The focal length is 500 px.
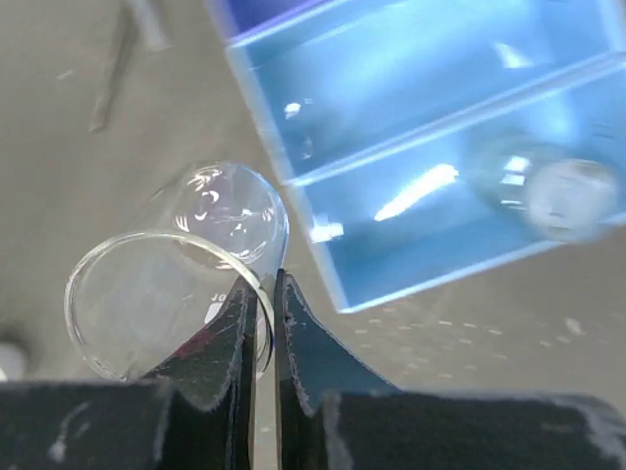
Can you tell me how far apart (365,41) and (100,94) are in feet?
0.568

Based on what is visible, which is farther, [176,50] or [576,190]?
[176,50]

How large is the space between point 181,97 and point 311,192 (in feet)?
0.340

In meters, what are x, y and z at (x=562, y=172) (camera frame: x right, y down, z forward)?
(0.111, -0.028, 0.228)

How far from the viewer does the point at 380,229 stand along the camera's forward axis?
329 millimetres

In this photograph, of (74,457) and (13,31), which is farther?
(13,31)

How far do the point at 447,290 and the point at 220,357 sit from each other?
27.3 cm

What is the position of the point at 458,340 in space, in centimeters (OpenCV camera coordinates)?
(9.7, 7.0, 34.5)

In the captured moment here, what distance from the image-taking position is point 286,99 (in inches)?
12.25

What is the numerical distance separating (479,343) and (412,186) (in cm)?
11.6

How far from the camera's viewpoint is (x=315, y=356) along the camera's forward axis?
87 millimetres

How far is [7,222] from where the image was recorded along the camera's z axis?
338mm

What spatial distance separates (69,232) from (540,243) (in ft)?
0.963

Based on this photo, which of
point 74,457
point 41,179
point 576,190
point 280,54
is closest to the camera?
point 74,457

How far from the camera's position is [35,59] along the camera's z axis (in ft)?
1.024

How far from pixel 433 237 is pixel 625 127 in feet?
0.395

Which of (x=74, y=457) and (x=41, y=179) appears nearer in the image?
(x=74, y=457)

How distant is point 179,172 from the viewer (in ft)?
1.068

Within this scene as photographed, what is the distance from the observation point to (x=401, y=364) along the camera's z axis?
350 millimetres

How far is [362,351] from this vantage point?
349 millimetres

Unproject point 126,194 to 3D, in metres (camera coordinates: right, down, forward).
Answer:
(-0.126, -0.028, 0.331)

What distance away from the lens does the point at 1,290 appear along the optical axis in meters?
0.350

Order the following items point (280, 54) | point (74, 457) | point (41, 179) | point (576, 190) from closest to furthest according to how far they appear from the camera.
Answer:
1. point (74, 457)
2. point (576, 190)
3. point (280, 54)
4. point (41, 179)
